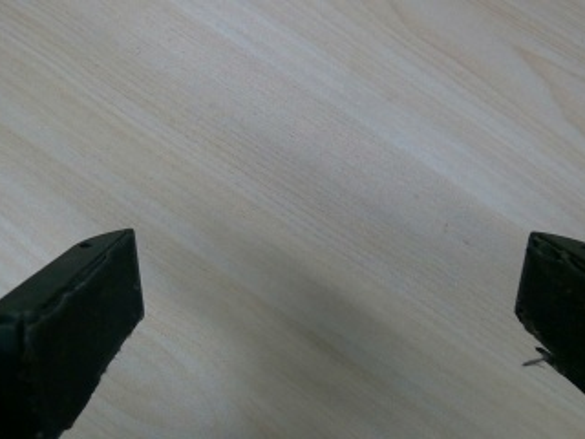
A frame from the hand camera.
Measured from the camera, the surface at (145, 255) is 151 millimeters away.
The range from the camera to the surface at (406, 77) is 168 millimeters.
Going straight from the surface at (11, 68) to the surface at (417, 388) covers 204 millimeters.
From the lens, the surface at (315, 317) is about 150 millimeters away.
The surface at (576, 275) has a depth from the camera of 73 millimeters.
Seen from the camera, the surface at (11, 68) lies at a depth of 161 millimeters.
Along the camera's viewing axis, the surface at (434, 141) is 164 millimeters out.
